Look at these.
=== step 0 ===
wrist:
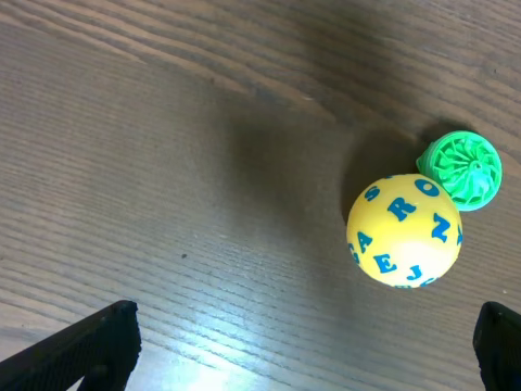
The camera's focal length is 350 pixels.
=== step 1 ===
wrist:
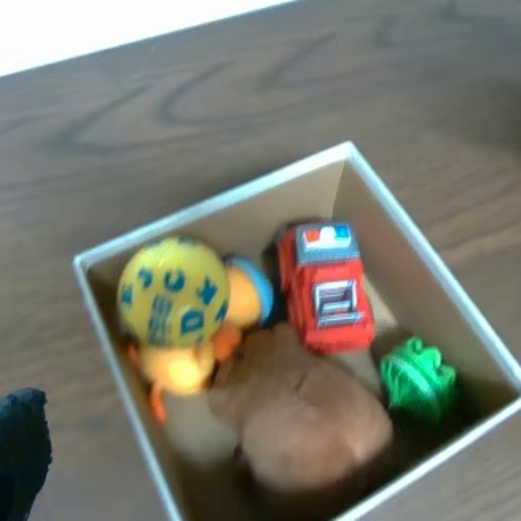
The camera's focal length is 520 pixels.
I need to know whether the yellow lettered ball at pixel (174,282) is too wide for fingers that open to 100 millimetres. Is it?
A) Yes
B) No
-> B)
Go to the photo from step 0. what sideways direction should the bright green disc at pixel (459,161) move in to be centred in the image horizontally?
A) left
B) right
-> A)
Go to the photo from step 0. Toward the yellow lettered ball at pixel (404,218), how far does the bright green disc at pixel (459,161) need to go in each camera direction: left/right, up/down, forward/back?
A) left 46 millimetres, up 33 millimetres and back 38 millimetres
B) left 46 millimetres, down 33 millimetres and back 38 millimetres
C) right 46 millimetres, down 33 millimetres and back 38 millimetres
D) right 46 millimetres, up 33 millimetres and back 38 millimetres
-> B)
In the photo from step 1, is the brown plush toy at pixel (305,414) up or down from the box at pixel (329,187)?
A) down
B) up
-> A)
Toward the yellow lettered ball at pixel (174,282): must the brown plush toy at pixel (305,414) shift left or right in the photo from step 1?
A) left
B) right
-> A)
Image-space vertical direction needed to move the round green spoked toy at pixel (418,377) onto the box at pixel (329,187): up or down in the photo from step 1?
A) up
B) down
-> A)
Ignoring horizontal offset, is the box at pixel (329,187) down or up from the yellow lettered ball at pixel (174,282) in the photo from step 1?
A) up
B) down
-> A)
